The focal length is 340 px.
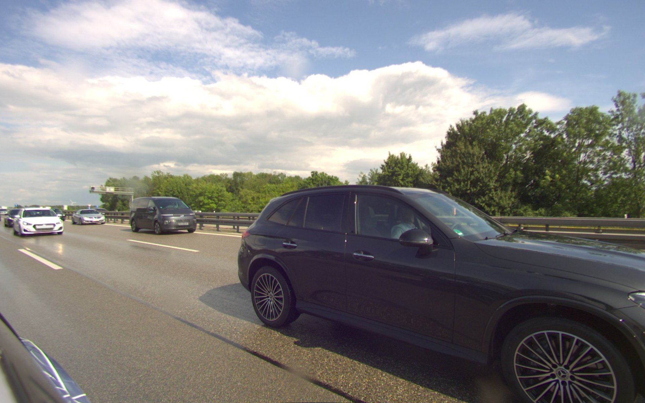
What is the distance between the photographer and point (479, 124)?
3422cm

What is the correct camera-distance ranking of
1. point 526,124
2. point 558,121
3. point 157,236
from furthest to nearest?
point 526,124 → point 558,121 → point 157,236

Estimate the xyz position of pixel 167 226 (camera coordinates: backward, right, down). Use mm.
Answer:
(-16989, -7595, 1276)

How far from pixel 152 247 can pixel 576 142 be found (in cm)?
3964

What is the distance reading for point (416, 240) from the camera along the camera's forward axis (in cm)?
449

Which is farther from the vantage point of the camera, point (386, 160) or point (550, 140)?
point (386, 160)

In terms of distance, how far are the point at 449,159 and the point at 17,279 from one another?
33419mm

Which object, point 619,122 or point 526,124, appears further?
point 526,124

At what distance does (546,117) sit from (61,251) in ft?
128

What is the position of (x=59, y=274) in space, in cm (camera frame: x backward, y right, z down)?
(-728, -561, 157)

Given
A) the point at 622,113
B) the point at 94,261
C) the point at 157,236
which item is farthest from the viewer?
the point at 622,113

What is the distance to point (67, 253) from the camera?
1082cm

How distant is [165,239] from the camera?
49.3 feet

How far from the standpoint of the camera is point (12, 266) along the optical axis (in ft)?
27.7

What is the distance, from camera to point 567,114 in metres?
30.1

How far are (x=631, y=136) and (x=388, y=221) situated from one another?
33.7 m

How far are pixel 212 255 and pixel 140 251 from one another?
9.04 ft

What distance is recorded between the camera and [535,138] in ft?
117

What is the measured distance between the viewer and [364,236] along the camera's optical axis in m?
4.01

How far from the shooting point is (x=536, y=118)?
1299 inches

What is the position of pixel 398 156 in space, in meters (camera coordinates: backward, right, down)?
(-39.95, 9.71, -5.11)

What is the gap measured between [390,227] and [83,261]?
881cm

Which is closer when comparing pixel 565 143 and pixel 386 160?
pixel 565 143
